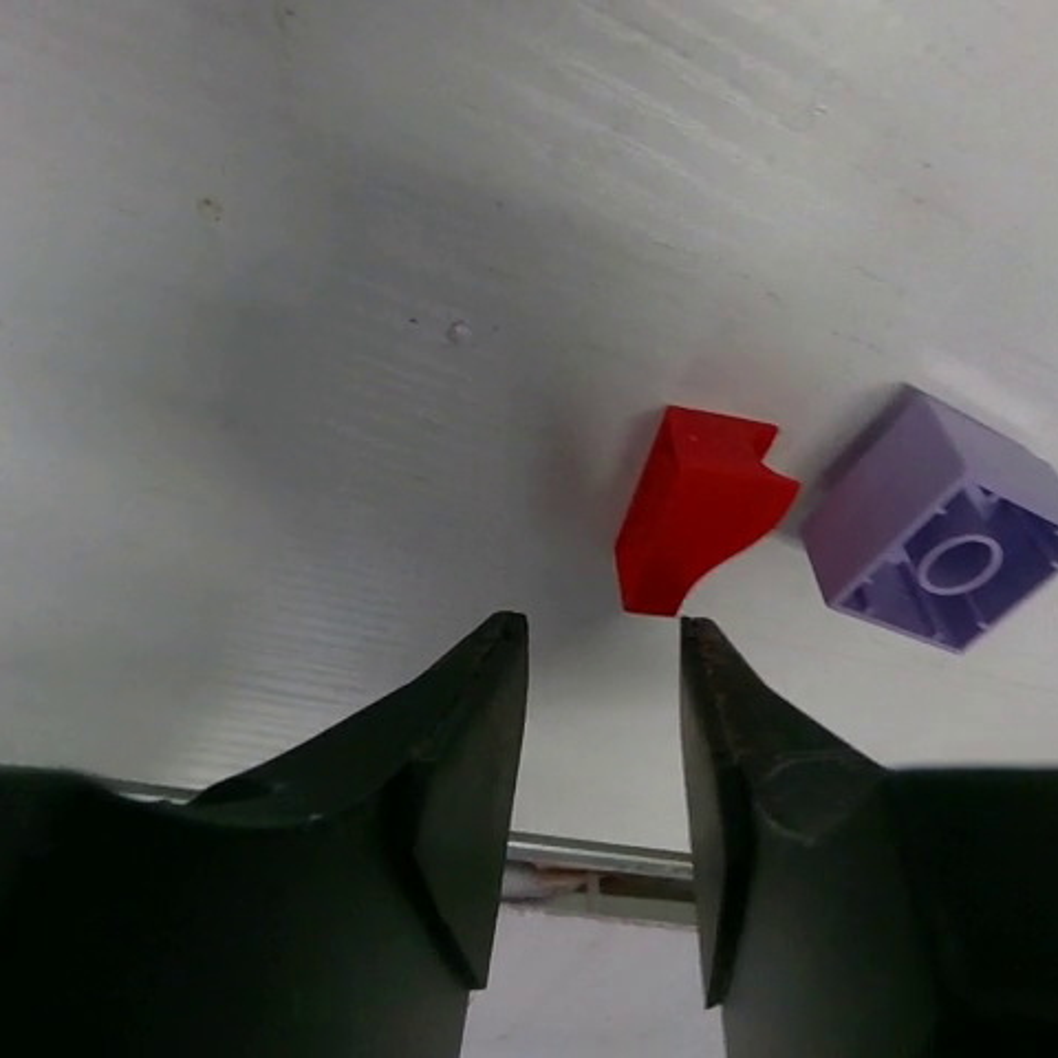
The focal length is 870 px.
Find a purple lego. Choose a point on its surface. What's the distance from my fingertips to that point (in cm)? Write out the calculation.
Where the fingertips would meet: pixel (600, 634), depth ~ 14.9 cm
Purple lego: pixel (944, 523), depth ~ 13.2 cm
Forward = object depth - fingertip depth = 13.2 - 14.9 = -1.7 cm
Right of the fingertips ~ 5.3 cm
Down from the fingertips ~ -1.9 cm
Total distance = sqrt(forward**2 + right**2 + down**2) = sqrt((-1.7)**2 + 5.3**2 + (-1.9)**2) = 5.9 cm
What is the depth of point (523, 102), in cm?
10.2
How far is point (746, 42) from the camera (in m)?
0.100
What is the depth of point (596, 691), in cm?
18.4
